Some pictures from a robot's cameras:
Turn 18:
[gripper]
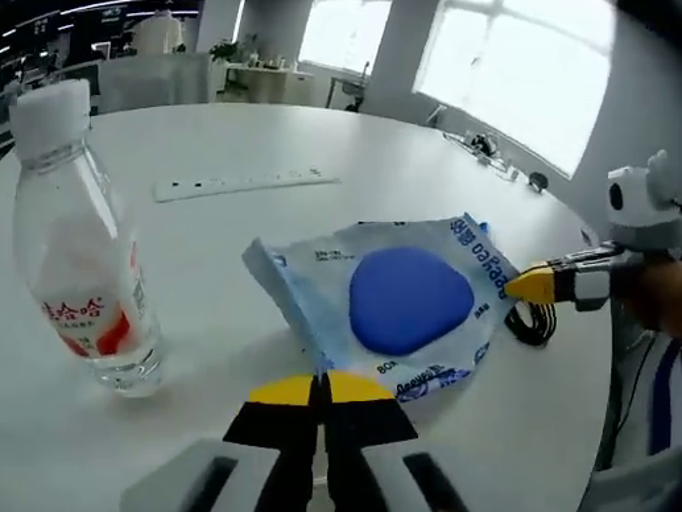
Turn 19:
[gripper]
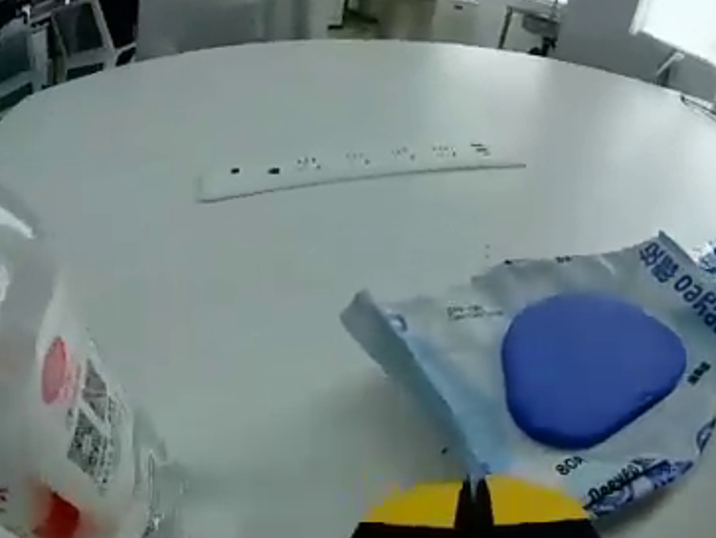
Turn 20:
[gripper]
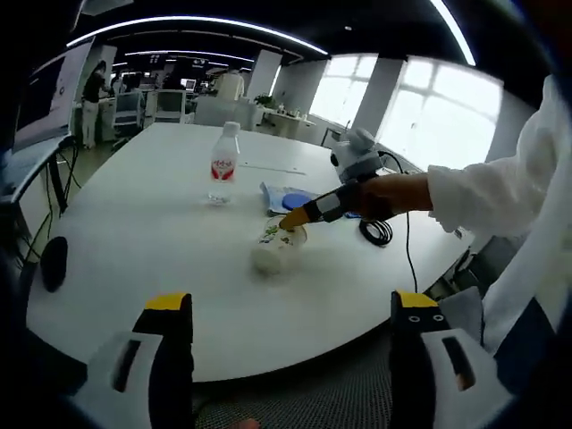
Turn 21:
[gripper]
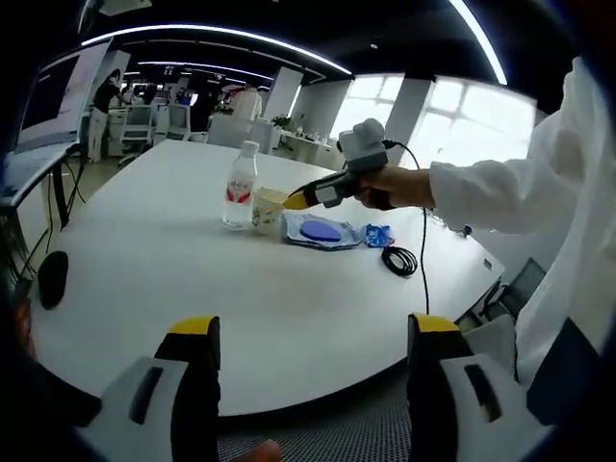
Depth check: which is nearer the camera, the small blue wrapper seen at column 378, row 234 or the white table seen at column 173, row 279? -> the white table
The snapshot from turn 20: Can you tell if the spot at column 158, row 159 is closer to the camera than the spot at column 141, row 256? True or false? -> false
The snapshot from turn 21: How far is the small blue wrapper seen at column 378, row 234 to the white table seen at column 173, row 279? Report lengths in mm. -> approximately 538 mm
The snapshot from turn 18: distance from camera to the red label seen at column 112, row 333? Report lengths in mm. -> approximately 85 mm
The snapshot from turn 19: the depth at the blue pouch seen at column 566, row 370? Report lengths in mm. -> approximately 146 mm
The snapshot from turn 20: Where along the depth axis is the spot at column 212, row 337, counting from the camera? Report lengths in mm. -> approximately 173 mm
